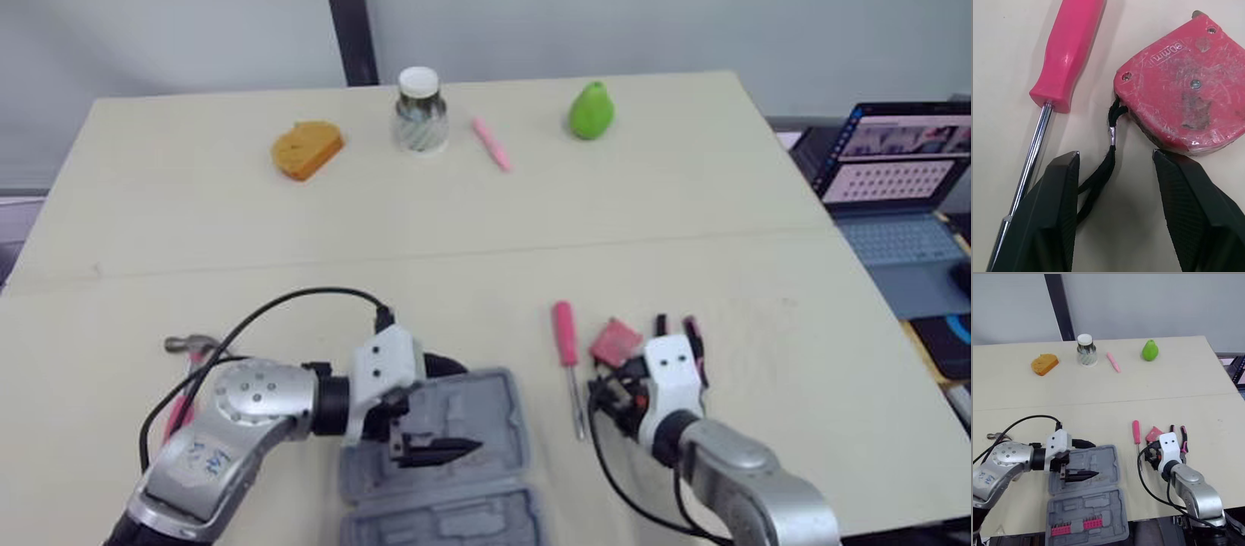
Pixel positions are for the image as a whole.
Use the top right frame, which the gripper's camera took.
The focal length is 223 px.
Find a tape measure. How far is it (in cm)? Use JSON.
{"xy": [1196, 108], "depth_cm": 9.0}
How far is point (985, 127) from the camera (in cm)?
12.3
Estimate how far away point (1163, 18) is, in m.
0.129
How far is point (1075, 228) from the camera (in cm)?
9.5
